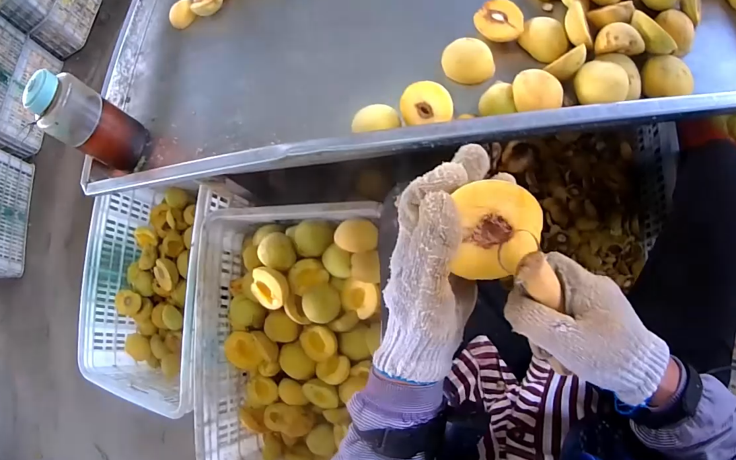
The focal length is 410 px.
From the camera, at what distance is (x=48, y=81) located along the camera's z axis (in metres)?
0.41

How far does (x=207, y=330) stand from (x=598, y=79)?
0.72m

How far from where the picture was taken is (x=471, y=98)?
50.6cm

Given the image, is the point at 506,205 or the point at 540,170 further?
the point at 540,170

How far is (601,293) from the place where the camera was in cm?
23.8

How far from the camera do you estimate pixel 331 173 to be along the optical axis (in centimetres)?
101.7

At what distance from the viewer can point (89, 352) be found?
765 mm

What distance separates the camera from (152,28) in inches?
28.29

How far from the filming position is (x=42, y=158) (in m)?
1.42

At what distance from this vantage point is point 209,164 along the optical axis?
517mm

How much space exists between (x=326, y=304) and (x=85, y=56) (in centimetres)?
183.0

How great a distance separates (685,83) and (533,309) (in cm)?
39.7

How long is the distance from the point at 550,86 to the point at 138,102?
719 mm

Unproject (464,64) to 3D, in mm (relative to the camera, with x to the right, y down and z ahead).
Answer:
(122, -204, 470)

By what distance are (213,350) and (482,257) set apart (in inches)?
23.29

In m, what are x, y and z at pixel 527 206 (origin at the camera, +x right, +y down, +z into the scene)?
(0.108, -0.014, 0.261)

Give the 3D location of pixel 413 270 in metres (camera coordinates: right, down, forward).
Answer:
(0.029, 0.026, 0.262)

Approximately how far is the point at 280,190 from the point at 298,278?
0.928ft

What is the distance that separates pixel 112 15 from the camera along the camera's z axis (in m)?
1.53
